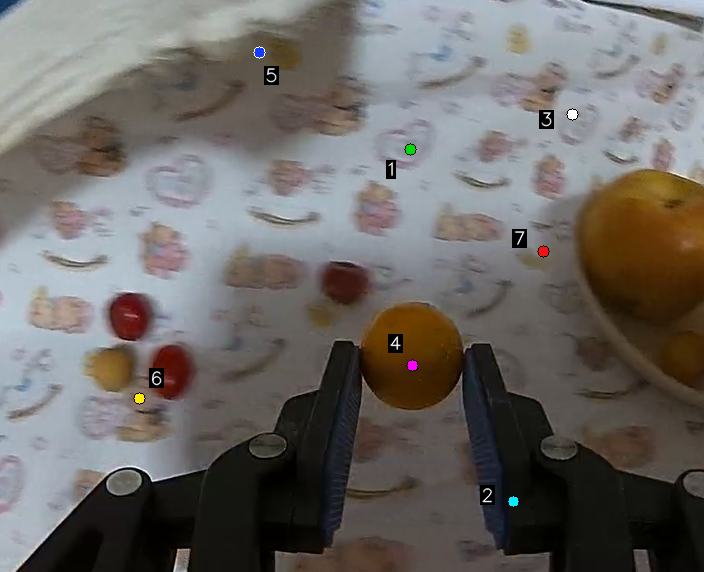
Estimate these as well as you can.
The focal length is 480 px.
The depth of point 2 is 7 centimetres.
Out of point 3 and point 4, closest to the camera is point 4.
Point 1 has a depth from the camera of 28 centimetres.
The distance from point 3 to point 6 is 32 centimetres.
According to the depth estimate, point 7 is 29 centimetres from the camera.
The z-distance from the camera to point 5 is 21 centimetres.
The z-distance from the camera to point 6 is 22 centimetres.
